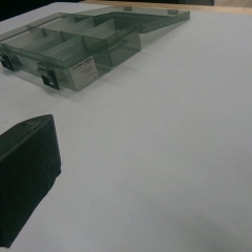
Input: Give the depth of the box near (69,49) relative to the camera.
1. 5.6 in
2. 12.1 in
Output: 2.
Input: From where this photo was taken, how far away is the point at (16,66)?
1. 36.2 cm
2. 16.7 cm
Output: 1.
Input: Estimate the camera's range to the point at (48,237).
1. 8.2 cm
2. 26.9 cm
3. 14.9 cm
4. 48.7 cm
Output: 3.
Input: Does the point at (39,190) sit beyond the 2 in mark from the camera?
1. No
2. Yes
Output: 2.
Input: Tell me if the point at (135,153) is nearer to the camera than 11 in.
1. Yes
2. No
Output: 1.
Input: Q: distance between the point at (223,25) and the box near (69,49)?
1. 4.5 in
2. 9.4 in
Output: 2.
